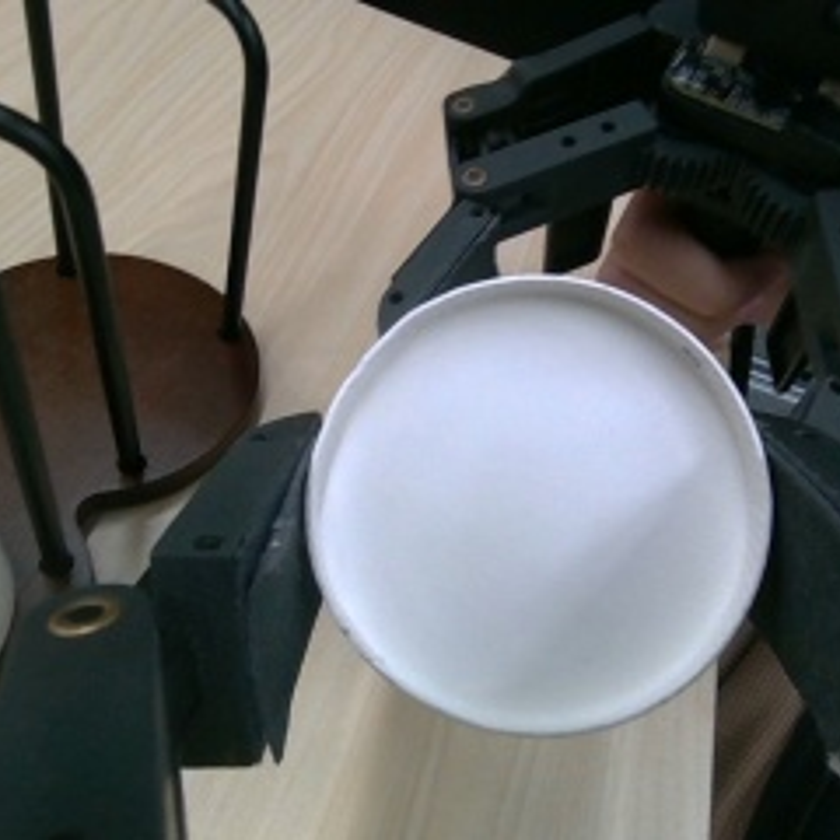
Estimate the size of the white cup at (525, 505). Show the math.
Physical size ~ 5.1 cm
Endpoints: (309, 505), (768, 505)
Size in pixels = 768 - 309 = 459 px
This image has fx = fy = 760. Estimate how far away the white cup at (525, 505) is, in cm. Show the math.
Distance from the camera = focal length * physical size / size in pixels = 760 * 5.1 / 459 = 8.4 cm
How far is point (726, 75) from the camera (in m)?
0.172
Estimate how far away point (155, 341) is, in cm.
26.5
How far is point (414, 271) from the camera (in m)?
0.157
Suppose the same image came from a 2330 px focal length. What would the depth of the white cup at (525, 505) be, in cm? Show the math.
Distance from the camera = focal length * physical size / size in pixels = 2330 * 5.1 / 459 = 25.9 cm
